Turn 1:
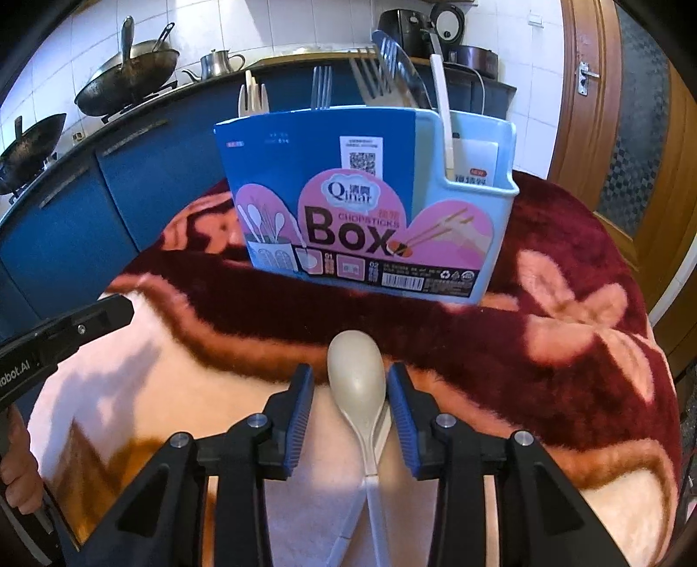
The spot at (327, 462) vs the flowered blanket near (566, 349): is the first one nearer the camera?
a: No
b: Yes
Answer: b: Yes
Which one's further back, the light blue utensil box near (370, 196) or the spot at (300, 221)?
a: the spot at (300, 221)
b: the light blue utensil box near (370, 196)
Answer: a: the spot at (300, 221)
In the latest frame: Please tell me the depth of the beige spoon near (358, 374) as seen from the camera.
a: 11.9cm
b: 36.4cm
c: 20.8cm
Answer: a: 11.9cm
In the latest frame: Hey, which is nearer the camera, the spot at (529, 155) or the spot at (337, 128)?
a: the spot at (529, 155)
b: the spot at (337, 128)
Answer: b: the spot at (337, 128)
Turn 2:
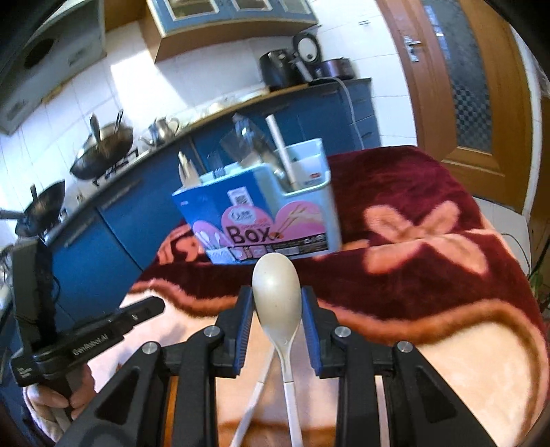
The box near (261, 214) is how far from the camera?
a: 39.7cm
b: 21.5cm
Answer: b: 21.5cm
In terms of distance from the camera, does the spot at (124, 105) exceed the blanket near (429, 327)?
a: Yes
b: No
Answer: a: Yes
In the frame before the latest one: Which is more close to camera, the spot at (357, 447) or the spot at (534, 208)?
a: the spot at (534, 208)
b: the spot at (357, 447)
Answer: b: the spot at (357, 447)
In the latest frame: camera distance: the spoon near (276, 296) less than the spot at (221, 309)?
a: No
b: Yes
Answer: b: Yes
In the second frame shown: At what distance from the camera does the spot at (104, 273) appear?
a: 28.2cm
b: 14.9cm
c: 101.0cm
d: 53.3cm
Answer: d: 53.3cm
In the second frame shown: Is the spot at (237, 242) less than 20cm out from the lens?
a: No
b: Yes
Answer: a: No
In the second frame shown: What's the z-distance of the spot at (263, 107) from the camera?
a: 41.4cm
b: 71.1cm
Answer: b: 71.1cm
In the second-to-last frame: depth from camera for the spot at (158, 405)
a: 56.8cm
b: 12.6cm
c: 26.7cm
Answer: b: 12.6cm
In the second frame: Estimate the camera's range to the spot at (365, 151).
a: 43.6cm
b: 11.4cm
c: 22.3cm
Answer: a: 43.6cm
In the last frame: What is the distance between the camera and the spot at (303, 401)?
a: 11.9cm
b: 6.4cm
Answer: a: 11.9cm
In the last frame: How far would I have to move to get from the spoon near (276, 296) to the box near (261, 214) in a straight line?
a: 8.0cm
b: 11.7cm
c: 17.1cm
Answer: b: 11.7cm
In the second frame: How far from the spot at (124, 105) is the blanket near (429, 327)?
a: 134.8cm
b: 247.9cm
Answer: a: 134.8cm
